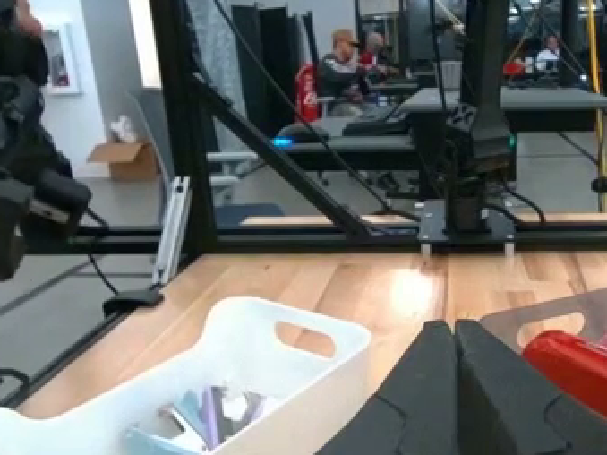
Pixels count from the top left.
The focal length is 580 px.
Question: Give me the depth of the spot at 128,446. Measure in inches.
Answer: It's about 14.8 inches away.

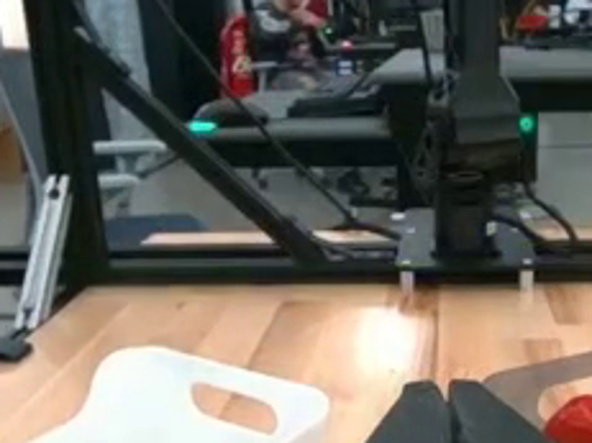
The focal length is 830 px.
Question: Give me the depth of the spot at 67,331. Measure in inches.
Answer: It's about 27.6 inches away.

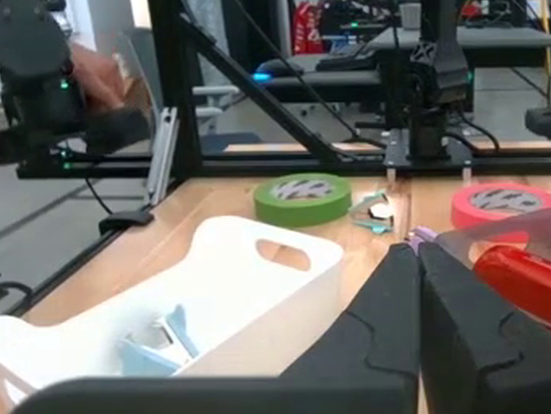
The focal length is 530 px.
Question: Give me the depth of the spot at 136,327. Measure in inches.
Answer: It's about 15.9 inches away.

